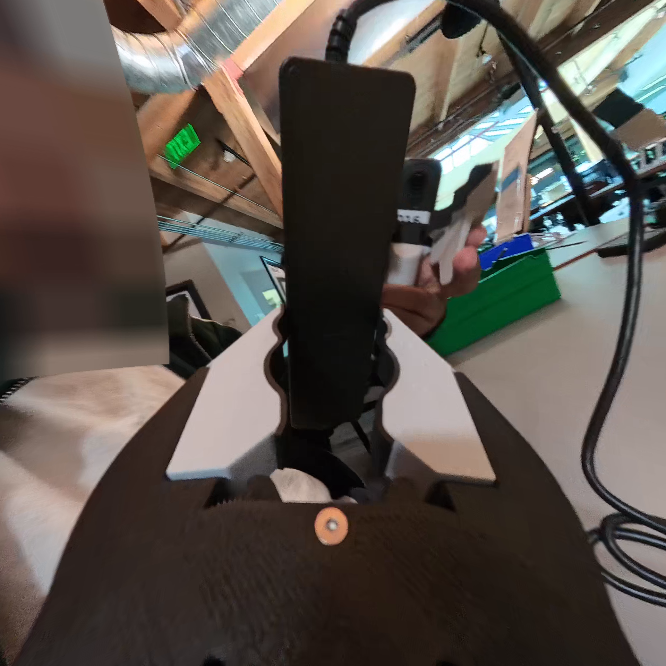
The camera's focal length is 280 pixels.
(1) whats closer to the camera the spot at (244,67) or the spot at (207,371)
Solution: The spot at (207,371).
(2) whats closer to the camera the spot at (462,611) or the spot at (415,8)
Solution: The spot at (462,611).
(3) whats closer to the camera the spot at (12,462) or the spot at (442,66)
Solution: The spot at (12,462).
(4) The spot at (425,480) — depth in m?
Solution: 0.064 metres.
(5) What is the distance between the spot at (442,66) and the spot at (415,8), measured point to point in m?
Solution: 3.209 metres.
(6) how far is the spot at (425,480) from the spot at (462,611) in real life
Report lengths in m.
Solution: 0.025 metres.
